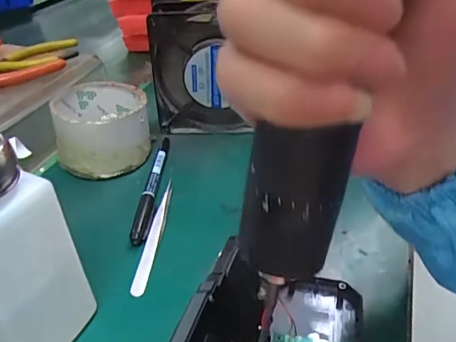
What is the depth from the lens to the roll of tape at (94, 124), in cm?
39.2
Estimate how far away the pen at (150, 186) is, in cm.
36.3
